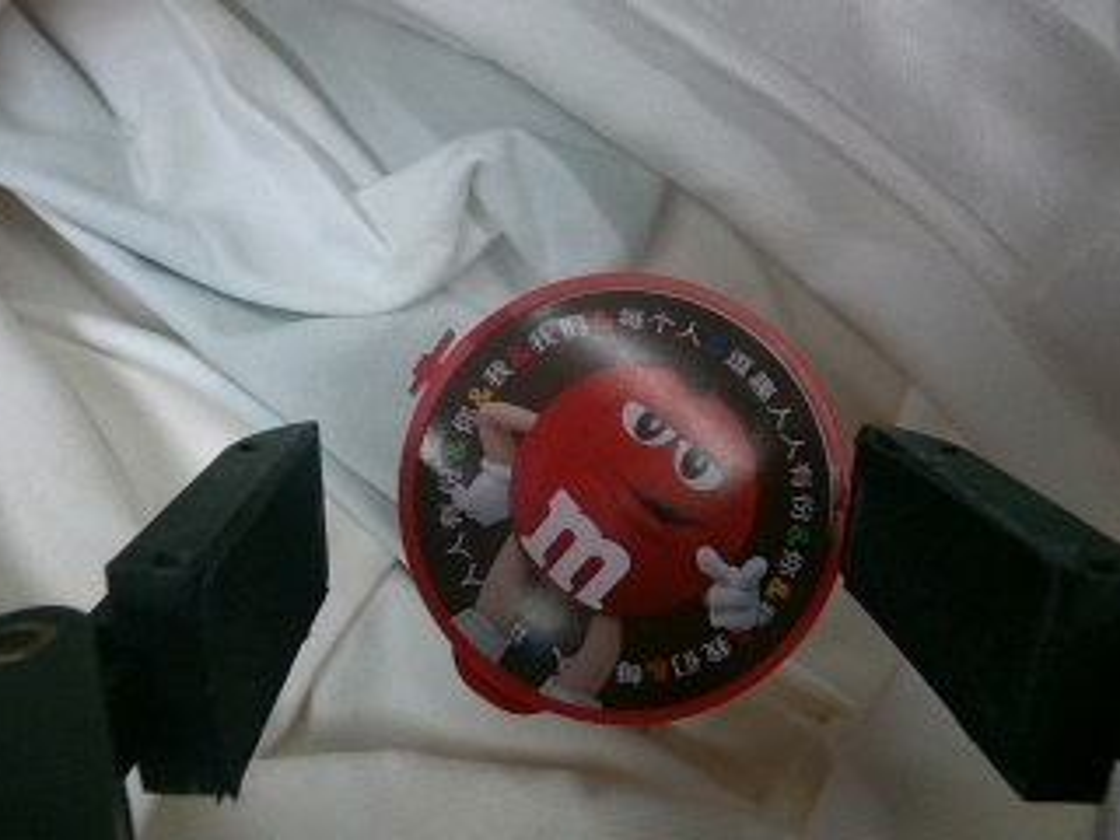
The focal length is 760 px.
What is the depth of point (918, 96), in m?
0.110
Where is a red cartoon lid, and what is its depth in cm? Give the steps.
Pixel: (624, 477)
Edge pixels: (623, 274), (623, 722)
Size in the image = 722 − 274 = 448 px
Physical size ≈ 6.3 cm
Depth = focal length × physical size / size in the image = 760 × 6.3 / 448 = 10.7 cm
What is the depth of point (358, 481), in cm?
17.1
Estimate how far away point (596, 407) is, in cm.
10.6
